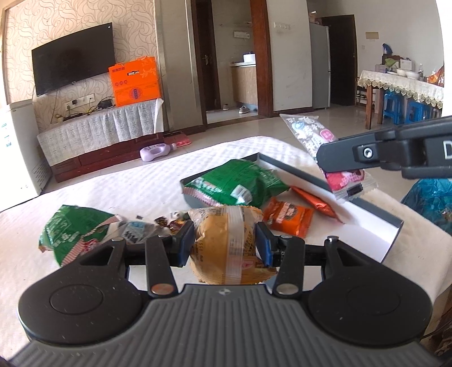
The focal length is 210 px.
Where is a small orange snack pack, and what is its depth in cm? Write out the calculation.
Location: (289, 218)
Endpoints: (263, 210), (310, 224)
Size in pixels = sqrt((310 - 263)^2 + (224 - 210)^2) = 49 px
Real size: about 6.8 cm
Distance = focal length * real size / size in pixels = 210 * 6.8 / 49 = 29.1 cm
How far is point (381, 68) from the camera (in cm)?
263.6
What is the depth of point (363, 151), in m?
0.099
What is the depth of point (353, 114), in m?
2.944
